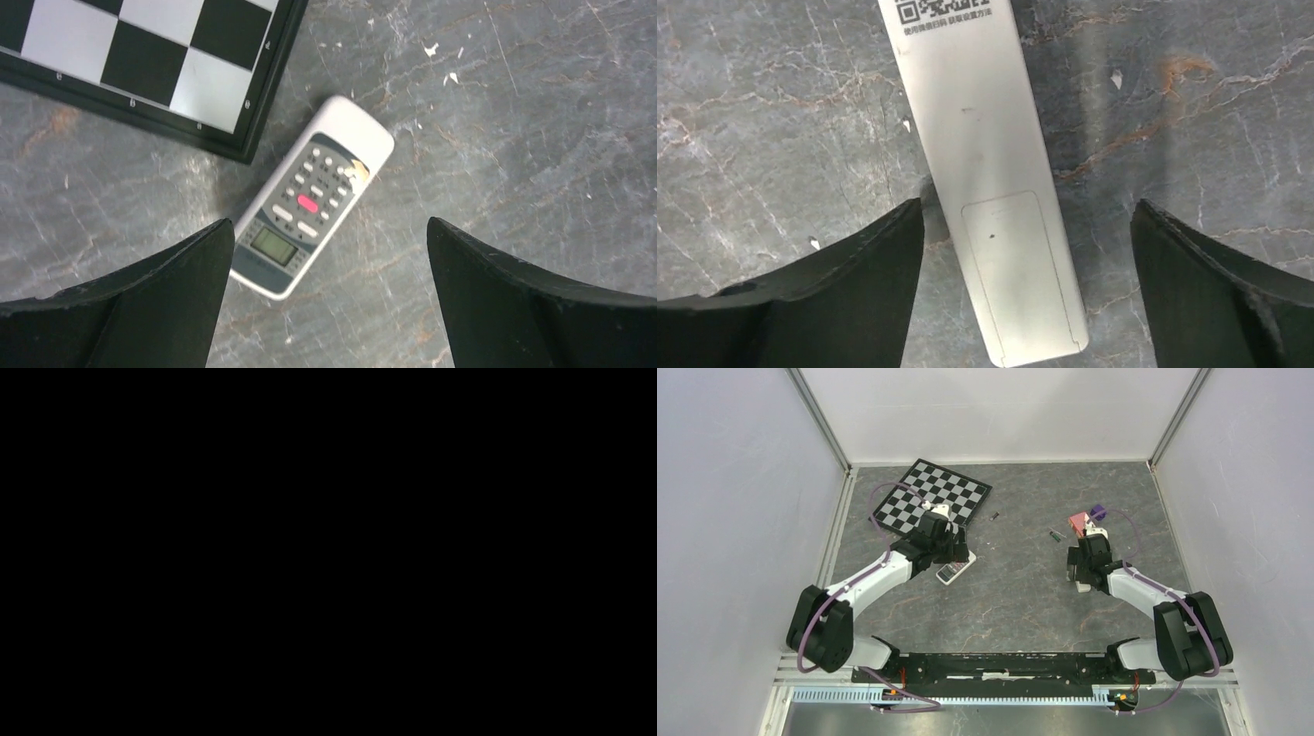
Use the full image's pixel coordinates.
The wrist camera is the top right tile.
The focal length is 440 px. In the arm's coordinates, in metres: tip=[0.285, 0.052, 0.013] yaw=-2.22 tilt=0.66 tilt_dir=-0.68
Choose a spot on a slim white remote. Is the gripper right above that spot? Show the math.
Slim white remote: pixel (990, 168)
Spot straight below the gripper: (1028, 207)
Gap right in the image ~ -0.011 m
Gap up in the image ~ 0.018 m
Image right, in the arm's axes = (cos(yaw), sin(yaw)) = (cos(-2.22), sin(-2.22)) = (-0.605, -0.797)
Image up, in the arm's axes = (-sin(yaw), cos(yaw)) = (0.797, -0.605)
Move = gap right * image right + gap up * image up = -0.011 * (-0.605, -0.797) + 0.018 * (0.797, -0.605) = (0.021, -0.002) m
Target = tip + move = (0.285, 0.052) + (0.021, -0.002) = (0.306, 0.050) m
Length of the move = sqrt(0.021**2 + (-0.002)**2) = 0.021 m
Lined up (within 0.02 m)? 0.021 >= 0.02, so no
